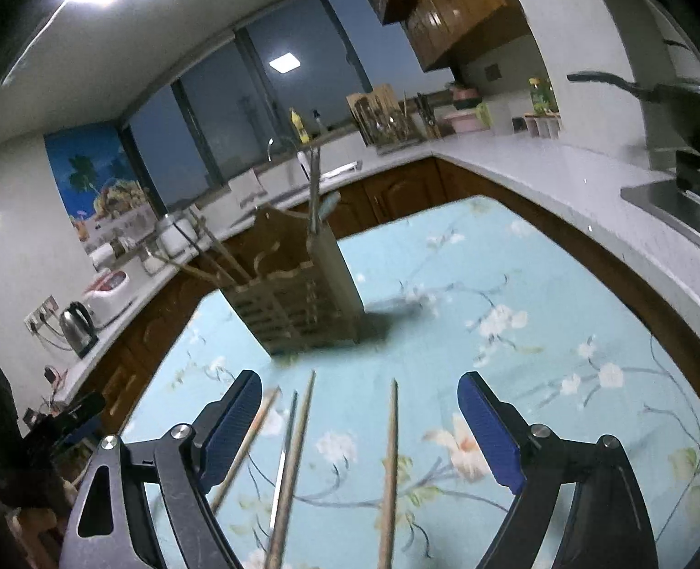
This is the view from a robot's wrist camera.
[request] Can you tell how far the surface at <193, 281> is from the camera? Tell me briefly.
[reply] Roughly 134.1 cm from the viewpoint.
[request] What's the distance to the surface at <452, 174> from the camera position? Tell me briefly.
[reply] Maybe 87.2 cm.
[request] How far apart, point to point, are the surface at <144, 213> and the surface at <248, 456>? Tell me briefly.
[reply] Best guess: 220.7 cm.
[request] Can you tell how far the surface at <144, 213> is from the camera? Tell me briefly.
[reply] It's roughly 167.3 cm from the lens.
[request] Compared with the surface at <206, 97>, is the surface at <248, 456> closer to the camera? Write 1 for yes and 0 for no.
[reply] 1
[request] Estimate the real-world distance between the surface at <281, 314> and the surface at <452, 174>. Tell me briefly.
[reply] approx 82.8 cm
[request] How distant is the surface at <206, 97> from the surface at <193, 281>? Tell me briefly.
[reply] Just about 136.1 cm.
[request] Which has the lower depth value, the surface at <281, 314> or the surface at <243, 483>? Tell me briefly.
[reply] The surface at <243, 483>.
